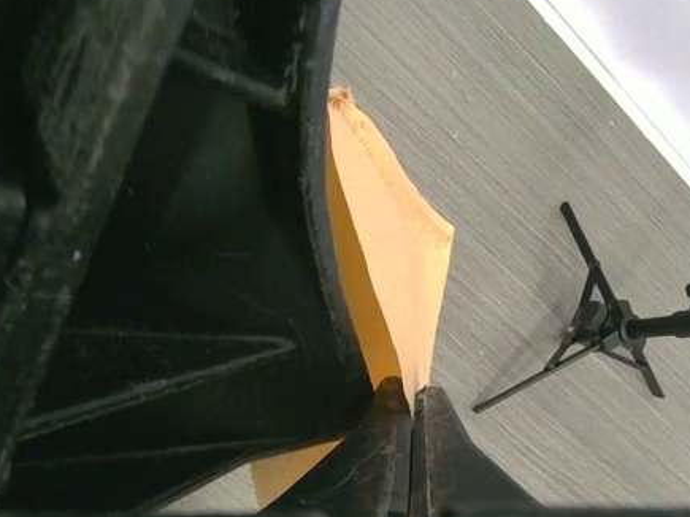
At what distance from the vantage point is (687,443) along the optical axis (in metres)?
0.572

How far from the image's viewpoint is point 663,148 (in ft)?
2.009

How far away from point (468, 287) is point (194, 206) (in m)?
0.447

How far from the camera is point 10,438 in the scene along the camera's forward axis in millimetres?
73

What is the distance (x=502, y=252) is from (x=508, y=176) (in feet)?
0.206

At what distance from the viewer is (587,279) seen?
1.726 feet

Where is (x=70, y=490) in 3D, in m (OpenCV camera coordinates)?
(-0.036, 0.031, 0.094)

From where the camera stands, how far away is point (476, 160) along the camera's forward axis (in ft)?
1.760

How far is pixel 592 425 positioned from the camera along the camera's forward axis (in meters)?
0.538

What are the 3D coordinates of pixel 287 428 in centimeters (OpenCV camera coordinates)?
(-1.0, 3.1, 12.3)

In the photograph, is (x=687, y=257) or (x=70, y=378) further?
(x=687, y=257)

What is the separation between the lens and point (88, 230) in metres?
0.064

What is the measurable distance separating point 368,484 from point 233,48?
5.4cm

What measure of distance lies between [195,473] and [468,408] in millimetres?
417

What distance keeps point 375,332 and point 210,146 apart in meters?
0.063

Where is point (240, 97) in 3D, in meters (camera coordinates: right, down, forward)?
(-0.011, -0.017, 0.076)

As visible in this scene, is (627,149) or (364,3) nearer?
(364,3)

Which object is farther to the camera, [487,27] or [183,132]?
[487,27]

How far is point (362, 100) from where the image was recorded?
509mm

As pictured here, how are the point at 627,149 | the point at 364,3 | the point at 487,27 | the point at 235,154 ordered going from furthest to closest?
the point at 627,149 → the point at 487,27 → the point at 364,3 → the point at 235,154

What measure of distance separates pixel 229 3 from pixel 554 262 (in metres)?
0.513

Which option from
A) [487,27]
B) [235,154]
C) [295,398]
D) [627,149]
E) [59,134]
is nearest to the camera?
[59,134]

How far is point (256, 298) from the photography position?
101 mm
